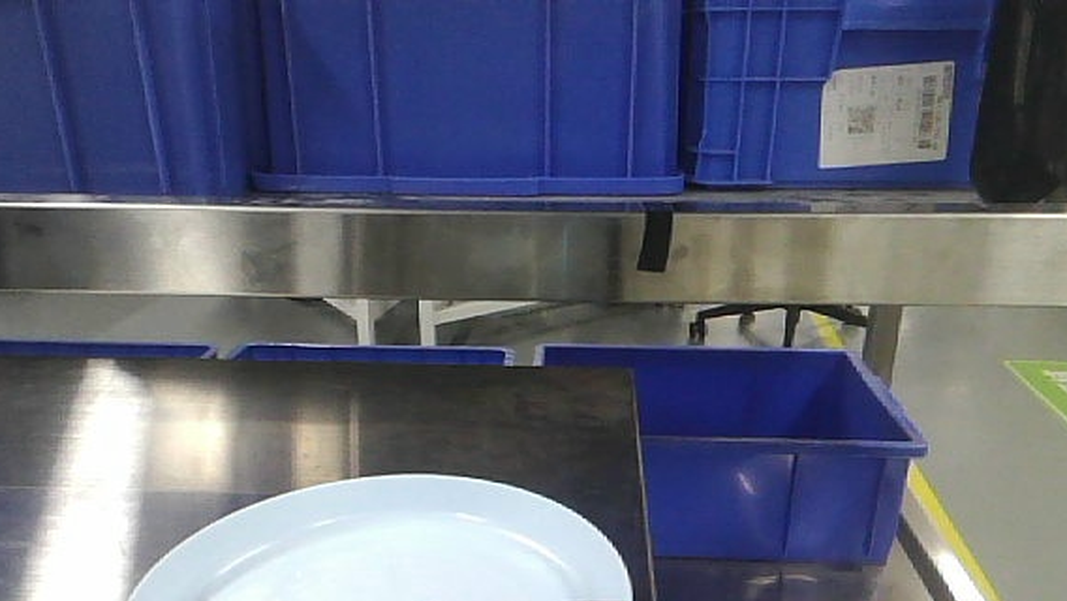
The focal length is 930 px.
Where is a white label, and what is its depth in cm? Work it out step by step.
Pixel: (883, 113)
Edges: (822, 119), (951, 111)
Size in pixels = sqrt((951 - 822)**2 + (119 - 111)**2) = 129 px
True size ~ 10.0 cm
Distance = focal length * true size / size in pixels = 930 * 10.0 / 129 = 72.1 cm
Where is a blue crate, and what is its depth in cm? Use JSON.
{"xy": [780, 451], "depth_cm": 109.3}
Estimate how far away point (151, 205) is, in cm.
60.2
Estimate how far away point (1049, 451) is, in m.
2.057
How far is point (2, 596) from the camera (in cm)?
38.1
